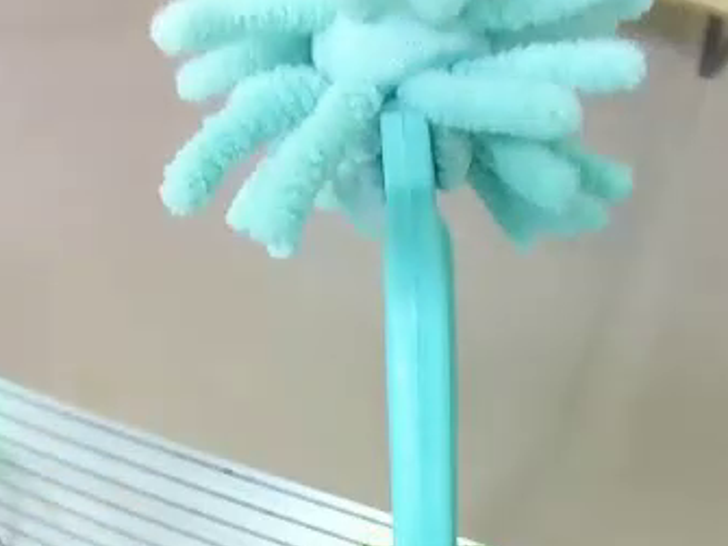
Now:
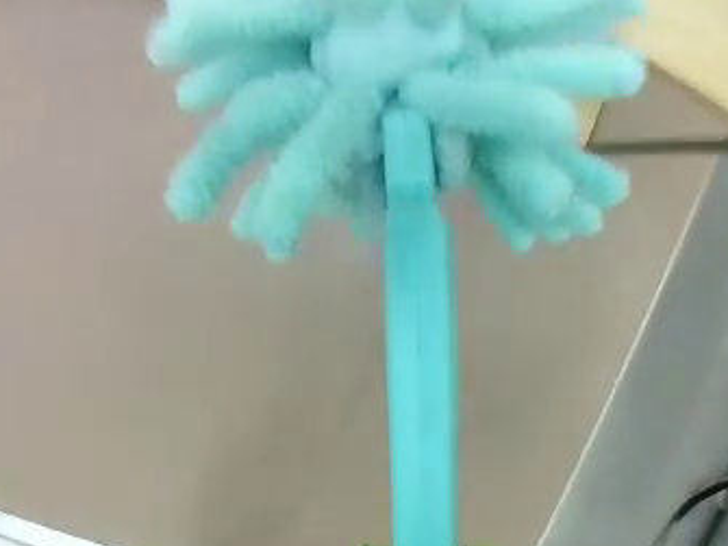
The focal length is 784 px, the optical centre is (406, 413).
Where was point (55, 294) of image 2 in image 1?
[294, 256]
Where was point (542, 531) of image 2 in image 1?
out of view
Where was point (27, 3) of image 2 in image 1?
out of view
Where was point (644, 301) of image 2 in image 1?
out of view
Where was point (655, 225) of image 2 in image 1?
out of view
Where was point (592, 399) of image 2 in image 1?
out of view
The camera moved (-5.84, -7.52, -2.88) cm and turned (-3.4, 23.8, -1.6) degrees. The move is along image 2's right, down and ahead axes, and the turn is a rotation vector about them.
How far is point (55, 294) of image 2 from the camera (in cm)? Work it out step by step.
Match in image 1: (294, 256)
Lens distortion: too large to triangulate
Estimated depth ≈ 53.6 cm
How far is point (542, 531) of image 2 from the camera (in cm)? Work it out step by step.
Match in image 1: out of view, so can't triangulate
Estimated depth ≈ 67.4 cm
